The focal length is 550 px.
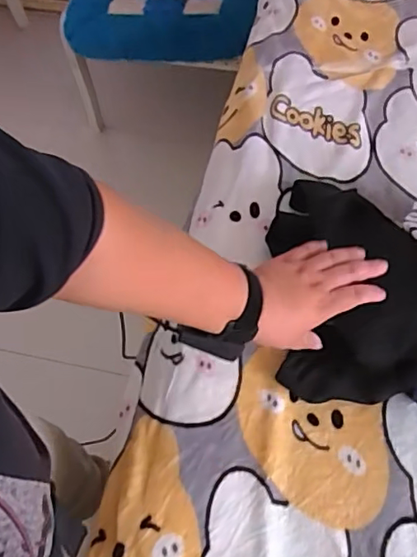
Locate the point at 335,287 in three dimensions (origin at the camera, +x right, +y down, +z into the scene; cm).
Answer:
(12.8, 0.9, 55.4)

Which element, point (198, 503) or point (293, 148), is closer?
point (198, 503)

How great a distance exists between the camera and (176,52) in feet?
4.423

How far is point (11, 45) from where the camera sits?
195.5cm

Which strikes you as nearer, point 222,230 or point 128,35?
point 222,230

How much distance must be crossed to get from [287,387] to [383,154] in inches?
15.90

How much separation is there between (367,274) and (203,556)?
349 millimetres

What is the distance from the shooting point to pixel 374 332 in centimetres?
59.7

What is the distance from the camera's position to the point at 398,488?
0.619 metres

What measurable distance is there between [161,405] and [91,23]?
1058mm

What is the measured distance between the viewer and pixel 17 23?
1.937 m

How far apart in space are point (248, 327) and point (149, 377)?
251 mm

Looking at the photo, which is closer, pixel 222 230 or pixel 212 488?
pixel 212 488

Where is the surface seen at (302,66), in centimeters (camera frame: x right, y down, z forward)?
(15.8, -35.8, 91.8)

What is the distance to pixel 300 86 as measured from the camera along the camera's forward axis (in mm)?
889

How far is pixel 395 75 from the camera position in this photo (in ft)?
2.985

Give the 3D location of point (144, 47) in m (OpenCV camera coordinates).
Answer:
(-0.158, -0.570, 1.338)

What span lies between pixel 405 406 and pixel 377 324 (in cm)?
12.9

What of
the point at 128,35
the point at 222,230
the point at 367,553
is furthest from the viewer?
the point at 128,35

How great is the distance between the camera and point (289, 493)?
0.627 metres

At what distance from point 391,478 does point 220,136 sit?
569 millimetres

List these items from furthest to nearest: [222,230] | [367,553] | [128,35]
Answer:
[128,35], [222,230], [367,553]

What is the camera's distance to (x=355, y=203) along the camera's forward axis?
711mm
